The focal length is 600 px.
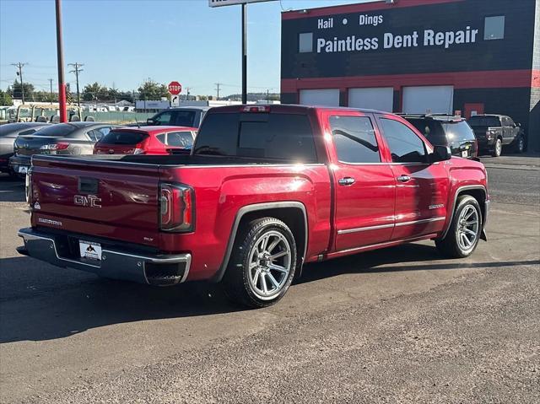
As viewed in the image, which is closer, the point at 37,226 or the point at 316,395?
the point at 316,395

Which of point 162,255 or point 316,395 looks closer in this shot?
point 316,395

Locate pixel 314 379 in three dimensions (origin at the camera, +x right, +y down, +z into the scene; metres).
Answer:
(0.30, 1.19, 4.04)

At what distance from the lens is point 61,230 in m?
5.40

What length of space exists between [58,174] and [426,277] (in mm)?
4049

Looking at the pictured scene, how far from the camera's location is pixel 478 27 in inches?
1335

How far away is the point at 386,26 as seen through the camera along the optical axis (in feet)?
123

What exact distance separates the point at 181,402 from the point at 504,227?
7.81 m

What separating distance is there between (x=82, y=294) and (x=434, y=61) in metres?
33.5

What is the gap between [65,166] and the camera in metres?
5.31

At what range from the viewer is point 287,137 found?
20.3 ft

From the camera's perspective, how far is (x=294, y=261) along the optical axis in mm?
5625

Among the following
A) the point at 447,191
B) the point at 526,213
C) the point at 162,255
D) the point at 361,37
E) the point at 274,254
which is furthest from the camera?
the point at 361,37

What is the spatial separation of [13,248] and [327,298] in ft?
14.6

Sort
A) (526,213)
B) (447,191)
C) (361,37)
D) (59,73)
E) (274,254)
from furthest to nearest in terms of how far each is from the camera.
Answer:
1. (361,37)
2. (59,73)
3. (526,213)
4. (447,191)
5. (274,254)

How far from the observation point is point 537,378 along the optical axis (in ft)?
13.5

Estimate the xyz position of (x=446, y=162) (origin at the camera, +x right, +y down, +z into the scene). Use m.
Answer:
(2.17, -0.49, 7.42)

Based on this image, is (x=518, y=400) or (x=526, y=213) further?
(x=526, y=213)

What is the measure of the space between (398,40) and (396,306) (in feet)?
112

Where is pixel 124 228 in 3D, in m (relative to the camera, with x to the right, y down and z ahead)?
(-1.18, 0.21, 4.89)

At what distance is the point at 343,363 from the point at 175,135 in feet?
29.6

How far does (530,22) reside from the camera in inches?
1255

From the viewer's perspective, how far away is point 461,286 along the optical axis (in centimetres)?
637
